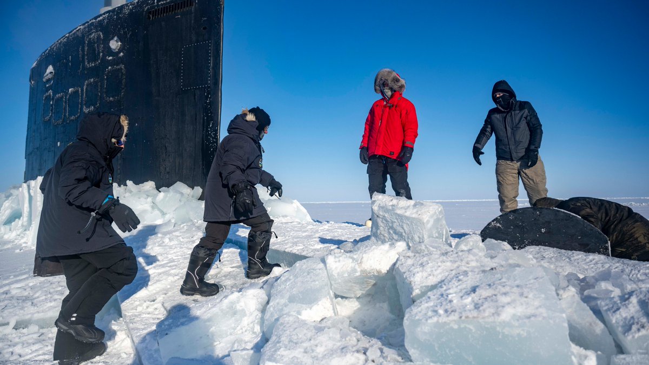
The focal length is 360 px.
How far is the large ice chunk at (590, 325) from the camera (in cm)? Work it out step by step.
Endpoints: (557, 291), (612, 355)
Actual span ≈ 32.2 cm
Span in the image = sqrt((612 - 557)^2 + (355 - 291)^2) = 84 px
Depth = focal length * actual span / span in the image = 360 * 32.2 / 84 = 138.0 cm
